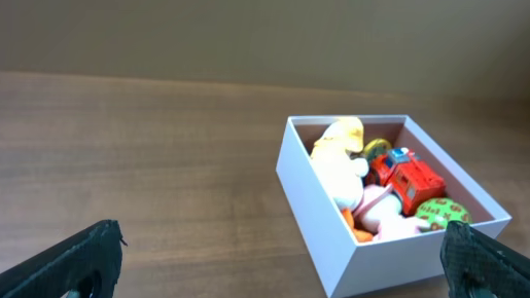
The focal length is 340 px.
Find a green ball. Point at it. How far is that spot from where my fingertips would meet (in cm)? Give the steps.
Where the fingertips would meet: pixel (281, 237), depth ≈ 9.5 cm
Green ball: pixel (439, 210), depth ≈ 36.9 cm
Ahead = object depth - fingertip depth = 36.9 - 9.5 = 27.4 cm
Right of the fingertips ≈ 17.3 cm
Down from the fingertips ≈ 6.7 cm
Distance = sqrt(ahead^2 + right^2 + down^2) = sqrt(27.4^2 + 17.3^2 + 6.7^2) = 33.1 cm
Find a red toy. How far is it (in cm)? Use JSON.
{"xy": [398, 169], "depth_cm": 42.2}
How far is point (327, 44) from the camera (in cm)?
66.5
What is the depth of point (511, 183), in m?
0.553
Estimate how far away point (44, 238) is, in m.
0.328
